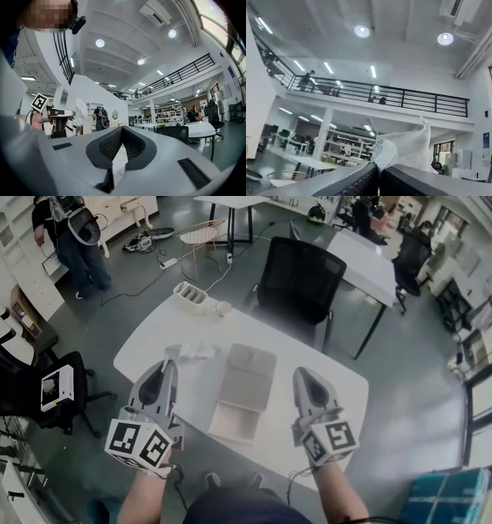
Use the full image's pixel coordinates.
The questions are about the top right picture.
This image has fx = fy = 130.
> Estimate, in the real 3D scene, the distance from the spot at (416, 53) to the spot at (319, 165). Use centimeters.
559.9 cm
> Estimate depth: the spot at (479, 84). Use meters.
3.786 m
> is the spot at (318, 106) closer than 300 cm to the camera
no
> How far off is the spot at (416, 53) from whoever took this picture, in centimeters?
552.6 cm
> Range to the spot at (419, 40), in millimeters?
5154 mm
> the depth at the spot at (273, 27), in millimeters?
6028 mm
